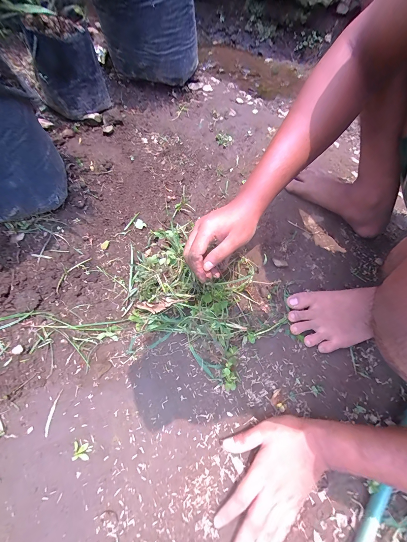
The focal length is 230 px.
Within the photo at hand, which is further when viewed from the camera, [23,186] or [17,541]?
[23,186]

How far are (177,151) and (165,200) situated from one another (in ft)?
0.580

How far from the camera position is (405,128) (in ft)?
1.228

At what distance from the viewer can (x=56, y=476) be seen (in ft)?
1.064

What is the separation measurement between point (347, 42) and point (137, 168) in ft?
1.542

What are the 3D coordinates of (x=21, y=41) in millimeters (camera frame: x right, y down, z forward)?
(-528, -664, 673)

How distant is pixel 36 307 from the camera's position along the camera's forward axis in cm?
42.8

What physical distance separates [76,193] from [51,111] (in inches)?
10.47

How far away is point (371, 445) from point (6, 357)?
0.546 meters

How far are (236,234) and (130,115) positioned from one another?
1.853 feet

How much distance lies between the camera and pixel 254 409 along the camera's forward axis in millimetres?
378

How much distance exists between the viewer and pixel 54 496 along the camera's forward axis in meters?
0.315

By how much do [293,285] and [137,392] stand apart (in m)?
0.352

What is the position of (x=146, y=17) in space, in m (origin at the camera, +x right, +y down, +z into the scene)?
(-0.125, -0.554, 0.508)

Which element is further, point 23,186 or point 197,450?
point 23,186

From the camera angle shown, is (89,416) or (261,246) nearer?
(89,416)

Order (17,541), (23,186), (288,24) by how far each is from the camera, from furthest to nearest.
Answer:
(288,24) > (23,186) > (17,541)

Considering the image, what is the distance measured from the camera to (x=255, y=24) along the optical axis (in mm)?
1052

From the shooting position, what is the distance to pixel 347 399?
39.4cm

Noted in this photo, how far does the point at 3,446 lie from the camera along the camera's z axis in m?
0.337

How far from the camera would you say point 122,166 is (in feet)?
1.944

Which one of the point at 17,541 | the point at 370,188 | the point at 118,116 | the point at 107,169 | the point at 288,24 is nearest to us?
the point at 17,541

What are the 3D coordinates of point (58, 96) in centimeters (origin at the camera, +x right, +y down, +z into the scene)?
(-35.3, -42.5, 56.6)
